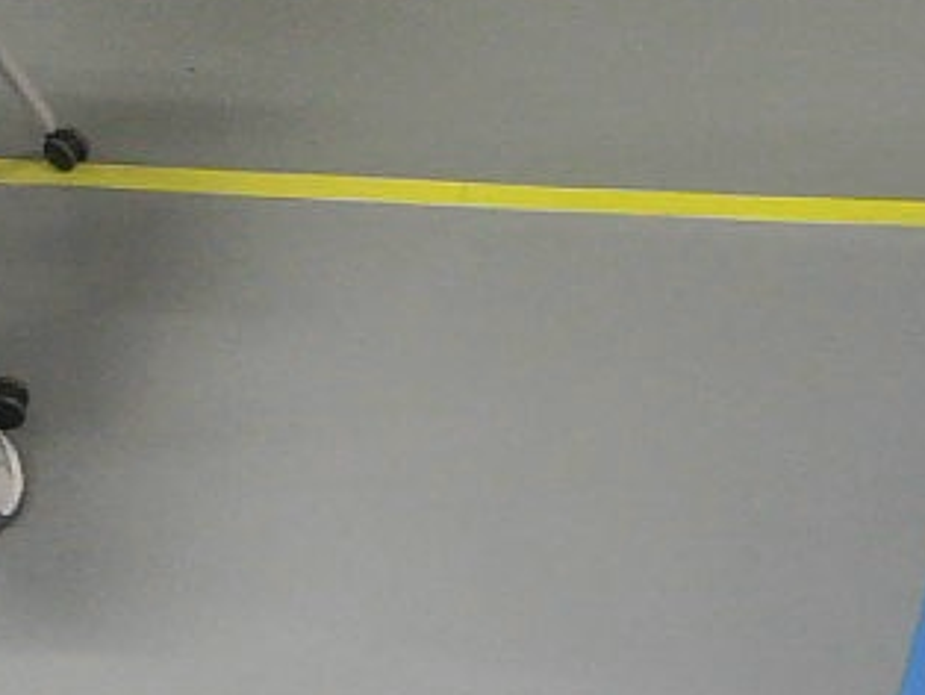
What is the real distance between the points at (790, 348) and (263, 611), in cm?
72.6
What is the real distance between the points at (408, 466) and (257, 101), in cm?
81.0
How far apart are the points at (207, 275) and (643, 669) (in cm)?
89.7
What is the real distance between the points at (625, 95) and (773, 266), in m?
0.438
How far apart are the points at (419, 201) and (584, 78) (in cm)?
36.8
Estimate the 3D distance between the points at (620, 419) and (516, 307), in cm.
22.7
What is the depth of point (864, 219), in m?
2.013
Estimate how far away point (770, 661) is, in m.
1.545
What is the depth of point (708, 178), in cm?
209.0
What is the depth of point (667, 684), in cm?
151.7
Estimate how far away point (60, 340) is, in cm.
194.2
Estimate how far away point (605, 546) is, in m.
1.638
